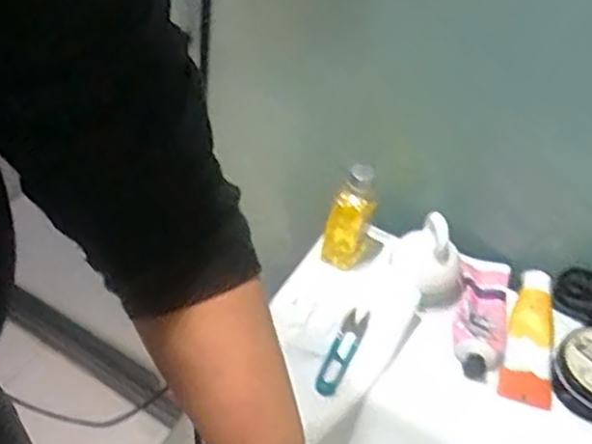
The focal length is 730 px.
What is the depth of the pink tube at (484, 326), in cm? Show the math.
Edge pixels: (488, 261), (473, 380)
Actual size ≈ 11.9 cm
Apparent size = √((488 - 473)² + (380 - 261)²) = 120 px
Depth = focal length × actual size / apparent size = 730 × 11.9 / 120 = 72.4 cm
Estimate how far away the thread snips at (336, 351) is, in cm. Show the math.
Edge pixels: (367, 310), (323, 396)
Actual size ≈ 9.3 cm
Apparent size = √((367 - 323)² + (396 - 310)²) = 97 px
Depth = focal length × actual size / apparent size = 730 × 9.3 / 97 = 70.0 cm
